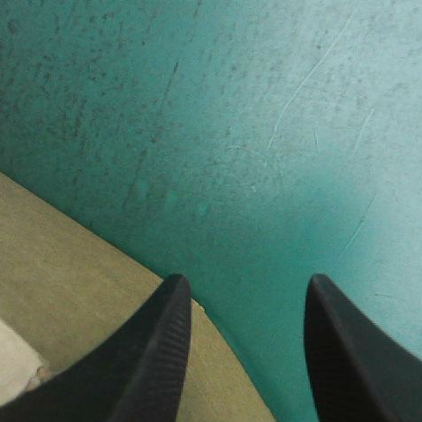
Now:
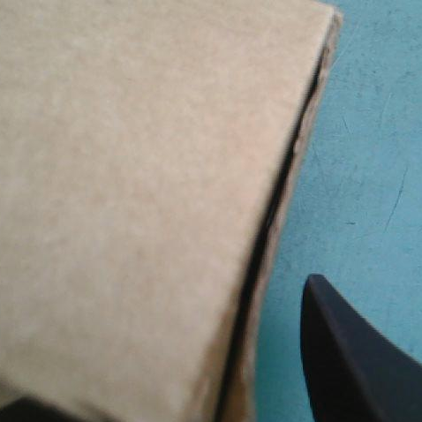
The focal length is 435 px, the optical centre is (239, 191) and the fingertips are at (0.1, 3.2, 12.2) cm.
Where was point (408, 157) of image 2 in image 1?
[377, 185]
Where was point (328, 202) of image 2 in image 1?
[285, 225]
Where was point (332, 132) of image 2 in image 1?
[300, 150]
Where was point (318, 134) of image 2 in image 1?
[285, 150]
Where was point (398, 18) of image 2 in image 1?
[403, 10]
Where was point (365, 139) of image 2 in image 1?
[335, 160]
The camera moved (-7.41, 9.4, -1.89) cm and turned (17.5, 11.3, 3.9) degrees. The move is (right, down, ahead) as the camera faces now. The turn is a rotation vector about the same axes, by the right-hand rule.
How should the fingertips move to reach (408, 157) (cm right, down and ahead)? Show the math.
In image 1: (377, 185)
Lens distortion: small
Without the rotation = (377, 185) rotated by (-17.5, -11.3, -3.9) degrees = (294, 313)
Parallax in y = 313 − 157 = 156 px
Pixels from centre = 313 − 191 = 122 px
Depth = (focal length × move down − pixels from centre × move ahead) ÷ parallax = (435 × 9.4 − 122 × (-1.89)) ÷ 156 = (4089 − (-230.58)) ÷ 156 = 4319.58 ÷ 156 = 27.7 cm
Right of the camera ≈ 10.6 cm
Down from the camera ≈ -2.1 cm
From the fingertips = (right, down, depth) − fingertips = (10.6, -2.1, 27.7) − (0.1, 3.2, 12.2) = (10.5, -5.3, 15.5) cm
Between the fingers? no
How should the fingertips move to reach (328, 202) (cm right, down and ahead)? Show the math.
In image 1: (285, 225)
Lens distortion: small
Without the rotation = (285, 225) rotated by (-17.5, -11.3, -3.9) degrees = (206, 366)
Parallax in y = 366 − 202 = 164 px
Pixels from centre = 366 − 191 = 175 px
Depth = (focal length × move down − pixels from centre × move ahead) ÷ parallax = (435 × 9.4 − 175 × (-1.89)) ÷ 164 = (4089 − (-330.75)) ÷ 164 = 4419.75 ÷ 164 = 26.9 cm
Right of the camera = (x − centre x) × depth ÷ focal length = (328 − 239) × 26.9 ÷ 435 = 5.5 cm
Down from the camera = (y − centre y) × depth ÷ focal length = (202 − 191) × 26.9 ÷ 435 = 0.7 cm
From the fingertips = (right, down, depth) − fingertips = (5.5, 0.7, 26.9) − (0.1, 3.2, 12.2) = (5.4, -2.5, 14.7) cm
Between the fingers? no
